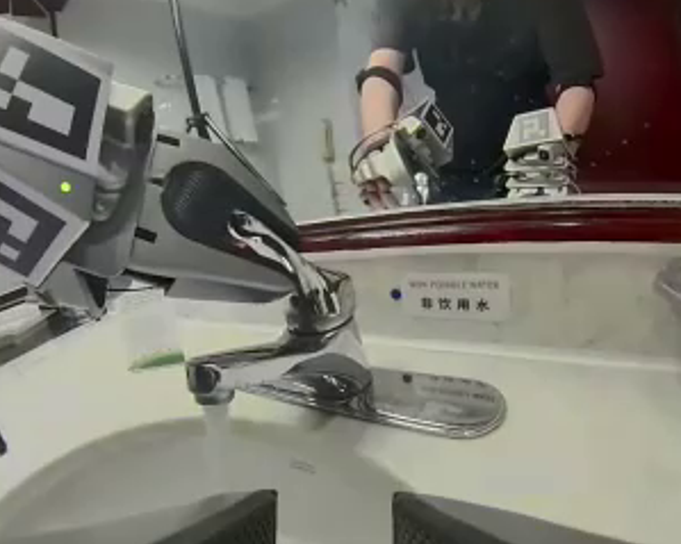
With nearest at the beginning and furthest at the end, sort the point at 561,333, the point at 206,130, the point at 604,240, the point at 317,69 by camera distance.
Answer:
the point at 604,240, the point at 561,333, the point at 206,130, the point at 317,69

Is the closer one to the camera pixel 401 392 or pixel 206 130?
pixel 401 392

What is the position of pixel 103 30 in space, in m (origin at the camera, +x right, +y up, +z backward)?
(-1.003, 1.074, -1.180)

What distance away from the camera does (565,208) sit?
0.236 meters

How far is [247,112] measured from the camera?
1783 mm

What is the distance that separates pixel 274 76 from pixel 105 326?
174.8 centimetres

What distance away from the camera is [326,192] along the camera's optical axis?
1.985 metres

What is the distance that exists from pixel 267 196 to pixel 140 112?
98mm

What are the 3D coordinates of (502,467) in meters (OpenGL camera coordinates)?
(0.099, -0.116, -0.175)

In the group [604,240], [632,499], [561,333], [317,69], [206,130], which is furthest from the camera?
[317,69]

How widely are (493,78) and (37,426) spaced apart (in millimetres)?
1100

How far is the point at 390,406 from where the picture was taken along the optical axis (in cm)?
25.0

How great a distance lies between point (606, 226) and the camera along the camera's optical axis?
0.219 metres

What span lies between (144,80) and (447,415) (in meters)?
1.764

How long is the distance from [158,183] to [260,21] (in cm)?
219.0

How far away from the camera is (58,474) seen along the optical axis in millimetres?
240

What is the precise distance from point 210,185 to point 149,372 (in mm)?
311

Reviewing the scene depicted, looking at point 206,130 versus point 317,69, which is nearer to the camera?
point 206,130

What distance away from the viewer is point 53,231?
0.362ft

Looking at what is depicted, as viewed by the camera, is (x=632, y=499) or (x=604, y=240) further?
(x=604, y=240)

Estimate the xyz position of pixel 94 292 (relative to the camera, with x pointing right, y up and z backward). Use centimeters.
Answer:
(-12.6, -0.8, -15.4)

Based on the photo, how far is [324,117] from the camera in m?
1.841

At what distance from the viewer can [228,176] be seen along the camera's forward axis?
0.683 feet
